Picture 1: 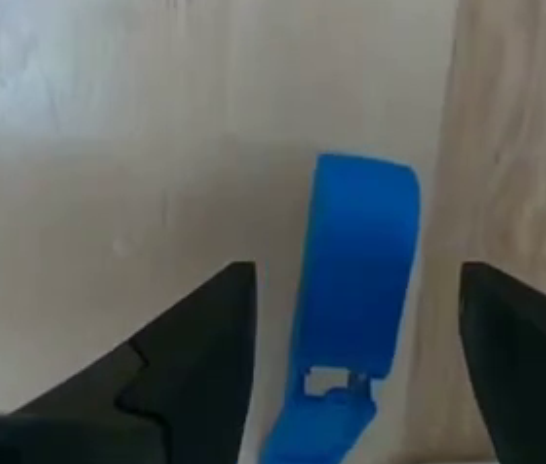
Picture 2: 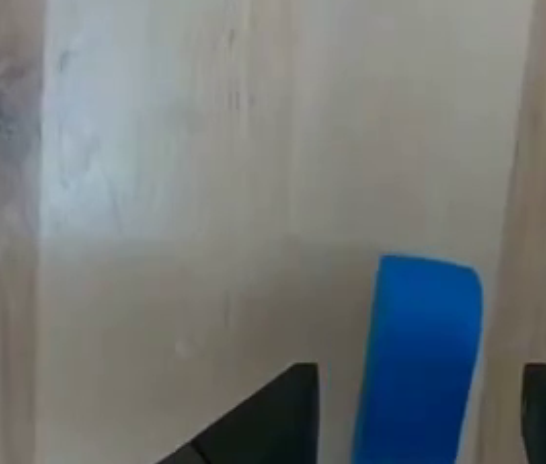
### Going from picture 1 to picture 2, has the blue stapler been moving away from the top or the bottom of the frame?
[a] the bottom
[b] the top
[b] the top

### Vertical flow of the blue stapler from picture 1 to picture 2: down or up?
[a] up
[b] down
[b] down

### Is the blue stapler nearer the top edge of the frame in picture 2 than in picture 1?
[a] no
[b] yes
[a] no

